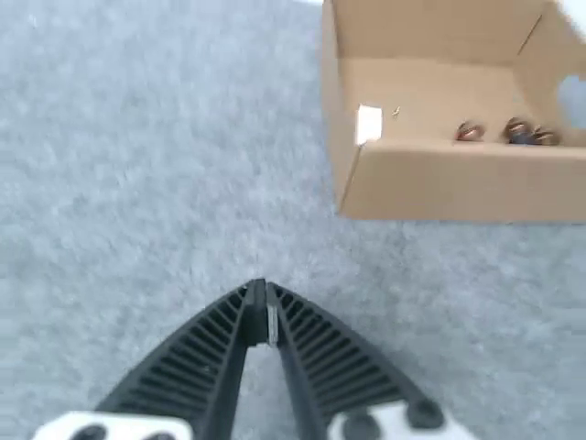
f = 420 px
Prompt: Measure the surface at 176,334 to the surface at 556,364, straight line. Reply in plain English.
Response: approx 213 millimeters

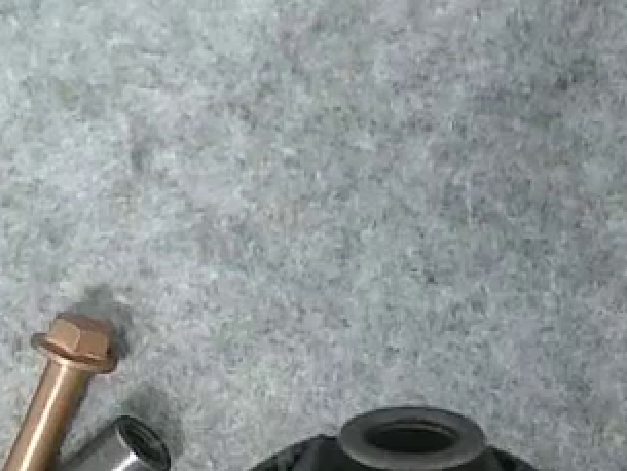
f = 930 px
Prompt: Measure the surface at 50,455 to the surface at 502,70, straight line. Reply in plain English.
Response: approx 144 millimeters

